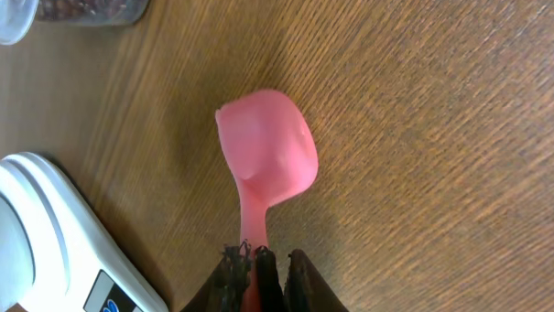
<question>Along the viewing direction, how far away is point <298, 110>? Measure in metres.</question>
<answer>0.136 metres</answer>
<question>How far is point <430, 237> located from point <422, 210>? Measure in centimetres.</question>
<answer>1.1 centimetres</answer>
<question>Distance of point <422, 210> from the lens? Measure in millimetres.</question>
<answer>121 millimetres</answer>
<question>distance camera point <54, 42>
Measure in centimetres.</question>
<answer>23.1 centimetres</answer>
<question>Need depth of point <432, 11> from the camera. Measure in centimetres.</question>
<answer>10.6 centimetres</answer>
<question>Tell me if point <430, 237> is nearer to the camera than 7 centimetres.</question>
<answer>no</answer>
